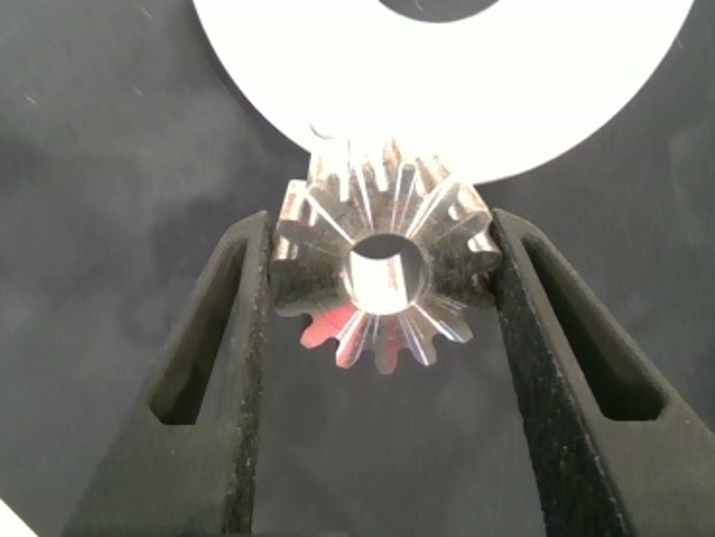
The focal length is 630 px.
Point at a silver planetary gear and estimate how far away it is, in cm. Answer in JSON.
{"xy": [381, 271], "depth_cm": 12.3}
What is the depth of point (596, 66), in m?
0.17
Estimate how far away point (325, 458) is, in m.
0.23
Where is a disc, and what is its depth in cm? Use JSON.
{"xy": [271, 47], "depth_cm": 17.2}
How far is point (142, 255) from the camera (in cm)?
20.1
